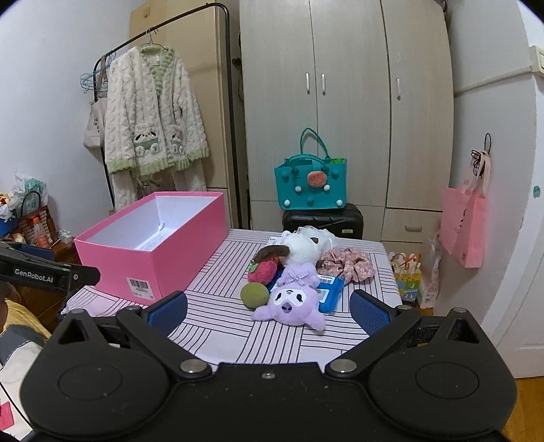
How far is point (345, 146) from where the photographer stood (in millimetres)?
1092

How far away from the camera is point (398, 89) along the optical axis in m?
0.91

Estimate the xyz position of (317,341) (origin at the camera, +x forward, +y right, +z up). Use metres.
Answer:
(0.314, 0.067, -0.140)

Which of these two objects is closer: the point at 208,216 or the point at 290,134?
the point at 208,216

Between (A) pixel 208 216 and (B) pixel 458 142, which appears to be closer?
(A) pixel 208 216

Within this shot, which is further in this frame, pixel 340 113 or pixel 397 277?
pixel 397 277

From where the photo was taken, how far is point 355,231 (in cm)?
103.3

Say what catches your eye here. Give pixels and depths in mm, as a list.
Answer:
- purple plush (289, 304): 341 mm

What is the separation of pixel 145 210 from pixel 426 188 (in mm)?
1213

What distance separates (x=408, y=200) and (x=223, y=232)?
980 millimetres

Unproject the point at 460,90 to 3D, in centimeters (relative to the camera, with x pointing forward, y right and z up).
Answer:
(79.6, 93.2, 70.5)

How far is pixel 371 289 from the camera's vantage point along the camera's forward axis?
1.334ft

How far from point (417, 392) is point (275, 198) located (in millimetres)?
1265

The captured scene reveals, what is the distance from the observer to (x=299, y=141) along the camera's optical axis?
3.719ft

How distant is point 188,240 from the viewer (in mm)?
428

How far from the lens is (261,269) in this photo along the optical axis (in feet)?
1.29

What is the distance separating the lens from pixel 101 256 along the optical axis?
1.164ft

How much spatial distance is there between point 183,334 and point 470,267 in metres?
0.93
